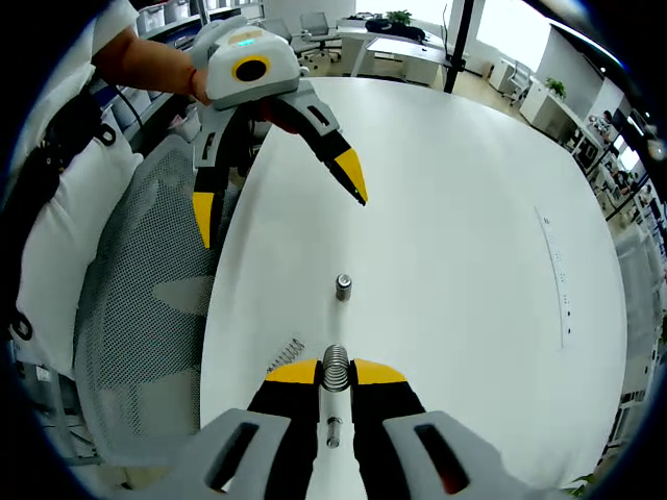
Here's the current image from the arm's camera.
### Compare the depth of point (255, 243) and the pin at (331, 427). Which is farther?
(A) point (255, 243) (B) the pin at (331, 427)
(A)

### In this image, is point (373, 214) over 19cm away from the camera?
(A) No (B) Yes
(B)

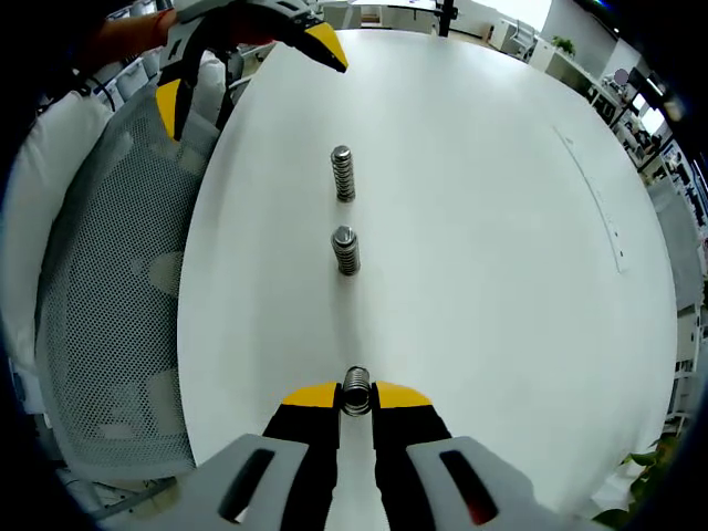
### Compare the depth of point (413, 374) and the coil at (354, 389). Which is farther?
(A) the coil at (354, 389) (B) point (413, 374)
(B)

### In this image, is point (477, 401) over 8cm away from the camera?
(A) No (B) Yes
(B)

